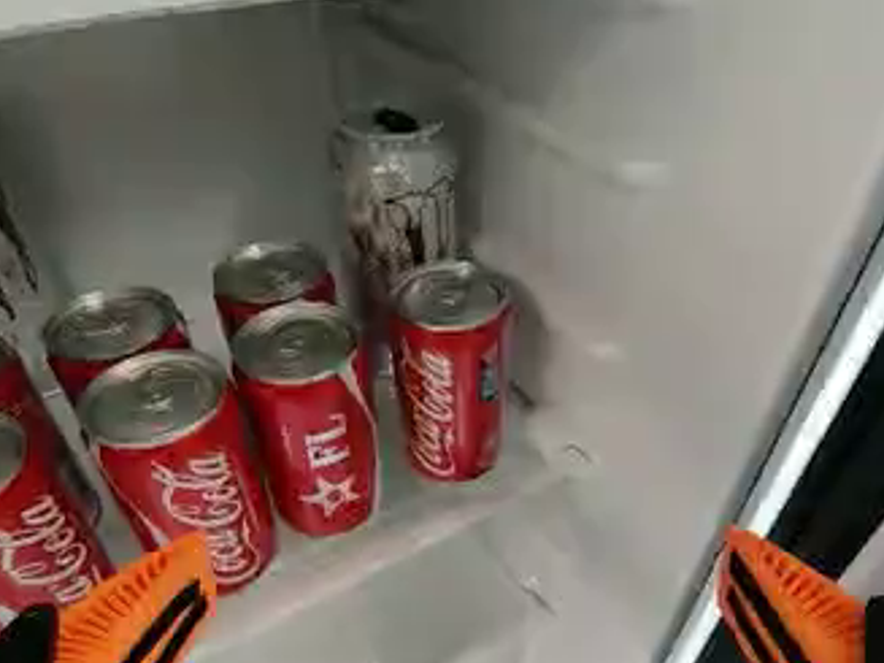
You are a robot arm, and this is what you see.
**Along its longest axis, how long is the shiny red metal can at column 166, row 426, in mm?**
105 mm.

